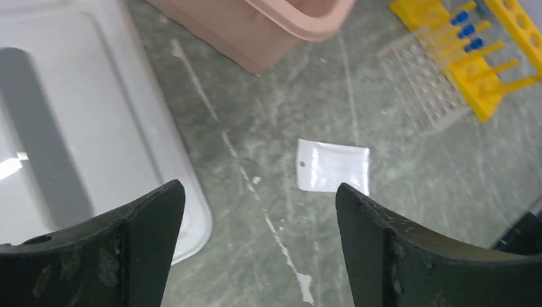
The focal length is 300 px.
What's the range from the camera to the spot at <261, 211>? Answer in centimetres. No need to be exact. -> 33 centimetres
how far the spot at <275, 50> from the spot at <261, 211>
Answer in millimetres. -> 166 millimetres
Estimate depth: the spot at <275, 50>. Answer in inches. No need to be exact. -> 11 inches
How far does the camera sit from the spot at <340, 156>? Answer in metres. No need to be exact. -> 0.37 metres
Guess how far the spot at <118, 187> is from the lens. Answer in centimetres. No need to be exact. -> 27 centimetres
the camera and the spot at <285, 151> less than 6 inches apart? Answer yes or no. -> no
